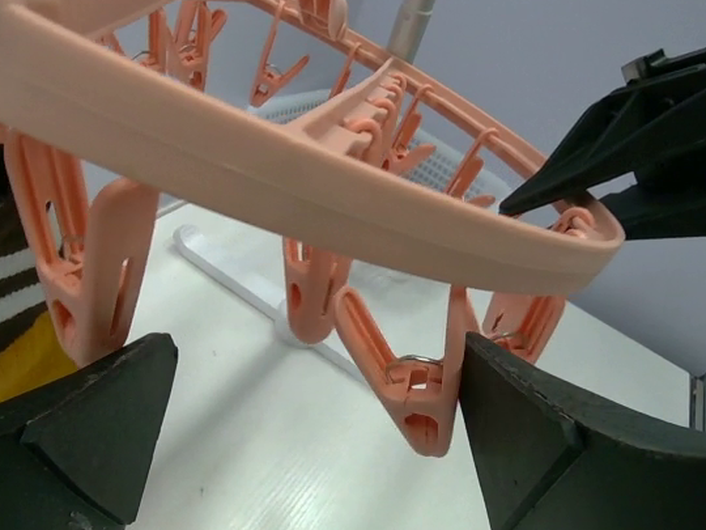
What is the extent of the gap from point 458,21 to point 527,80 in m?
0.13

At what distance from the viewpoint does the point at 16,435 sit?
74 mm

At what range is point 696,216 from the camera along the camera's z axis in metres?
0.21

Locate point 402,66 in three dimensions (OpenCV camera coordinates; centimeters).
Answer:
(2.9, -11.9, 31.1)

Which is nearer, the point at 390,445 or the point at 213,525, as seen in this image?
the point at 213,525

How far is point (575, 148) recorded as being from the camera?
227 mm

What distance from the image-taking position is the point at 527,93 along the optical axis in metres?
0.74

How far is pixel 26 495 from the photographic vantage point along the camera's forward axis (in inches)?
2.97

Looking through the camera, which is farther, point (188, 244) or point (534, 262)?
point (188, 244)

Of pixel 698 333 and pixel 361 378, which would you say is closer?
pixel 361 378

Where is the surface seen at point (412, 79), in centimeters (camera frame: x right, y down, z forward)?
(3.5, -11.0, 30.9)

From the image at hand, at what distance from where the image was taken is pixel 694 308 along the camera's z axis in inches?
29.41

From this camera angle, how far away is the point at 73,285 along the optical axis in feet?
0.38

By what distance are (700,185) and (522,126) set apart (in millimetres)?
587

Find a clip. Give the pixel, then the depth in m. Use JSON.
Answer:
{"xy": [93, 270], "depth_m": 0.108}

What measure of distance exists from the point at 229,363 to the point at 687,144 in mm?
430

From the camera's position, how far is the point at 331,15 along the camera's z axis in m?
0.28

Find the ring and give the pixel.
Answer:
(302, 185)

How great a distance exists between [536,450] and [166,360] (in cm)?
10.1
